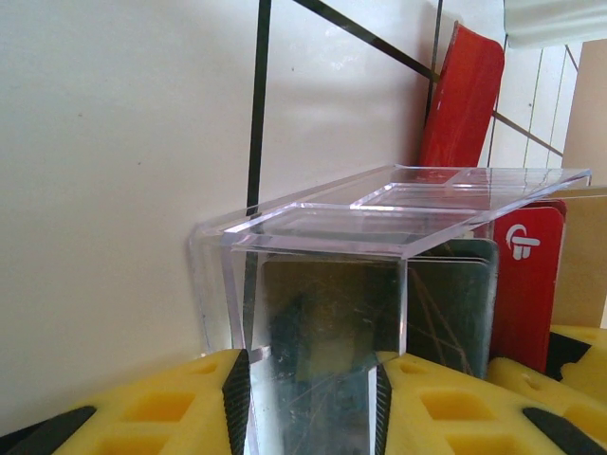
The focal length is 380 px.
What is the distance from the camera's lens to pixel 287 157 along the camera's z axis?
108 mm

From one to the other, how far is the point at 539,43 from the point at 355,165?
0.620ft

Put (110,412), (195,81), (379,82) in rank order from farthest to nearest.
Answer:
1. (379,82)
2. (195,81)
3. (110,412)

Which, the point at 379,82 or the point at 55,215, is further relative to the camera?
the point at 379,82

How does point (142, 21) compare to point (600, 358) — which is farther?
point (600, 358)

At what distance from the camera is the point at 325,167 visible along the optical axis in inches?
4.78

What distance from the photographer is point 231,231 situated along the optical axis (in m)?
0.094

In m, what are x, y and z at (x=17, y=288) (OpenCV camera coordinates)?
(-0.049, 0.010, 0.064)

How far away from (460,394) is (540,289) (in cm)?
5.4

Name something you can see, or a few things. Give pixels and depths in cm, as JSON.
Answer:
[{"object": "red card", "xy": [526, 284], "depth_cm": 10.5}, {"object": "dark card", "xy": [455, 303], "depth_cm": 8.7}]

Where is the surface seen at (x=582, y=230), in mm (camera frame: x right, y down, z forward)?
(91, 0, 120)

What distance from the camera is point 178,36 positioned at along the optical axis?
7.9cm

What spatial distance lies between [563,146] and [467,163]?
1.199 ft

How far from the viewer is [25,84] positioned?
0.200 ft

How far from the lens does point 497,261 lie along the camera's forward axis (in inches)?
3.33

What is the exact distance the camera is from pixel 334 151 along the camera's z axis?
123 millimetres

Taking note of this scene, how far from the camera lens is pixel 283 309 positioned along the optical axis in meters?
0.102

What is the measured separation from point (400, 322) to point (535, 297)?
0.046 m
